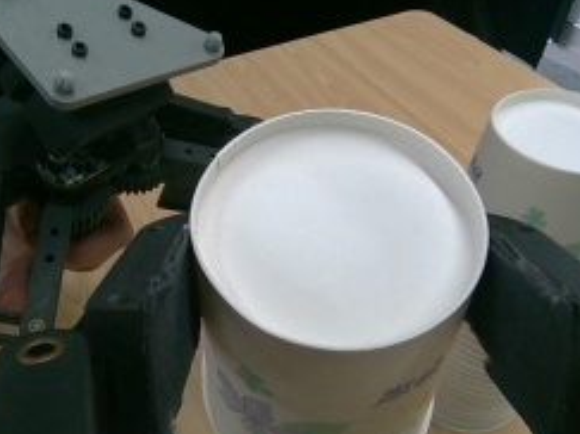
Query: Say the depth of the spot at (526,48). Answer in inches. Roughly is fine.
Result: The range from the camera to the spot at (526,48) is 58 inches.
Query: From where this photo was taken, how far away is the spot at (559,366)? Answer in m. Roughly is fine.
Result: From where the picture was taken, the spot at (559,366) is about 0.07 metres away.
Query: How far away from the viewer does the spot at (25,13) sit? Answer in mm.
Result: From the viewpoint of this photo, the spot at (25,13) is 152 millimetres away.
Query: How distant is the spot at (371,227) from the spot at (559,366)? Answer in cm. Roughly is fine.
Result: As the crow flies, the spot at (559,366) to the spot at (371,227) is 4 centimetres.
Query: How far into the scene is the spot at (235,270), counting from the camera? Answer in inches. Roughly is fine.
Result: The distance from the camera to the spot at (235,270) is 3 inches.
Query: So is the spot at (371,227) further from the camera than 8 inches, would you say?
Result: No.
